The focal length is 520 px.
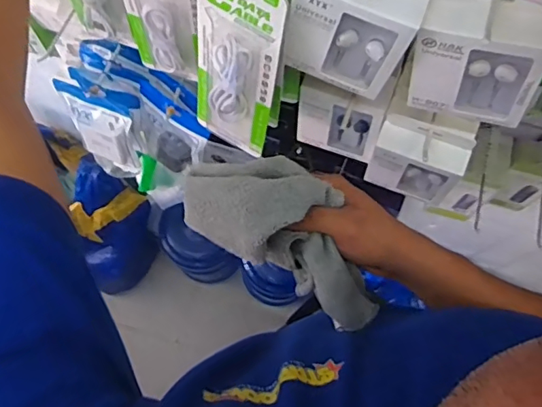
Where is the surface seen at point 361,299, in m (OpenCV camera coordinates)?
(0.079, 0.084, 0.453)

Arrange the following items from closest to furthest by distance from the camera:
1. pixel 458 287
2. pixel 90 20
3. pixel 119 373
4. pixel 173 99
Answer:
pixel 119 373
pixel 458 287
pixel 90 20
pixel 173 99

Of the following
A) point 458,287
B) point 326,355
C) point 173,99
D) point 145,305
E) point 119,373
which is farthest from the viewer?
point 145,305

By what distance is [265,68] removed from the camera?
1.405 ft

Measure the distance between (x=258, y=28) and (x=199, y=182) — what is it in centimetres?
13.2

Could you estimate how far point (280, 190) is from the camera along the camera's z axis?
39.7cm

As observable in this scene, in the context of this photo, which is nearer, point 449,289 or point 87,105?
point 449,289

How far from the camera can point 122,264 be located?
1630 millimetres

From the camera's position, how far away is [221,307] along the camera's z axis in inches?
76.06

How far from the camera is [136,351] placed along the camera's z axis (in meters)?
1.82

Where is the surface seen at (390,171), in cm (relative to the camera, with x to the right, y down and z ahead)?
(13.0, -3.5, 56.3)

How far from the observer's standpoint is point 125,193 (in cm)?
147.9

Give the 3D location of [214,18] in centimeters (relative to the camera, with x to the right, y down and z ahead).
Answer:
(-4.6, -15.0, 41.9)

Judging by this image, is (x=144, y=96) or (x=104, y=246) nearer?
(x=144, y=96)

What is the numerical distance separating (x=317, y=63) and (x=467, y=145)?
0.19 m

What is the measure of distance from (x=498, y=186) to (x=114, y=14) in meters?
0.66

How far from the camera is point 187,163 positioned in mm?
689

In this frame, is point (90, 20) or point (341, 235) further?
point (90, 20)

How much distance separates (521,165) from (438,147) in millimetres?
426

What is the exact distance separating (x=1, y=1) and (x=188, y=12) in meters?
0.19

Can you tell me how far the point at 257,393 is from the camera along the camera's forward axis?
0.956ft

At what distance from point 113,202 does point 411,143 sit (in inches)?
44.36

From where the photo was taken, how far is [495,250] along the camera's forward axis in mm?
1514
